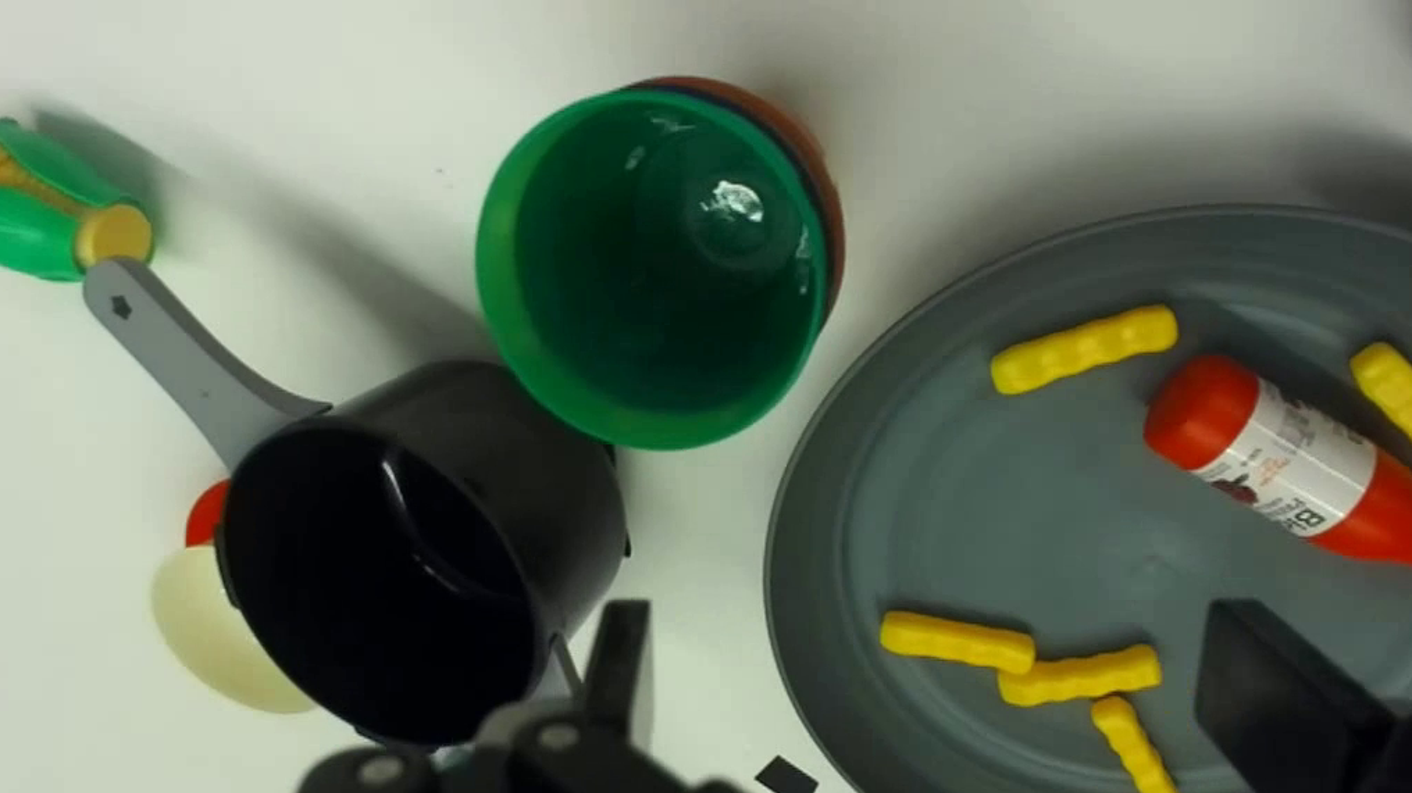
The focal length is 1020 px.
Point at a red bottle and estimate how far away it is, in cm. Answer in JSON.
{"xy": [1333, 479], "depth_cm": 28.1}
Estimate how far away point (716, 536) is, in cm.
38.2
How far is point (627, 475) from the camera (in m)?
0.380
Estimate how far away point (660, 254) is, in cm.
31.7
